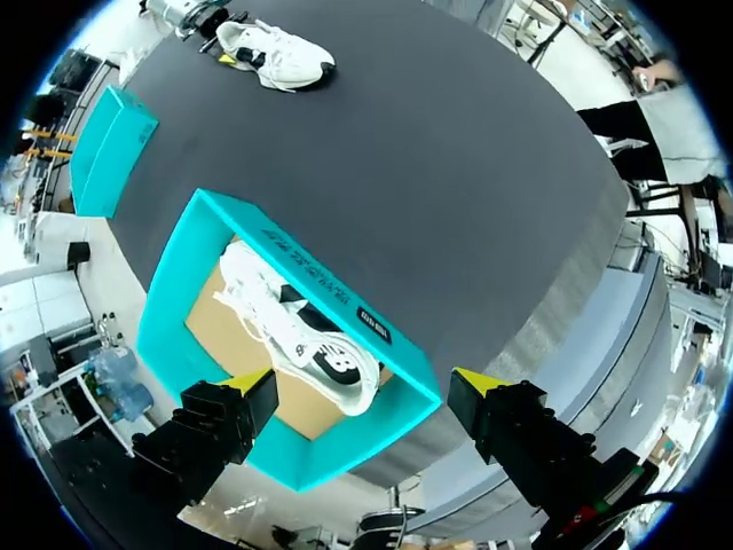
Weighing the spot at pixel <470, 417> against the spot at pixel <217, 198> for camera distance, the nearer is the spot at pixel <470, 417>.
Weighing the spot at pixel <377, 173> against the spot at pixel <397, 407> for camera distance, the nearer is the spot at pixel <397, 407>.
In this image, the depth of the spot at pixel <526, 124> is roughly 311 mm.
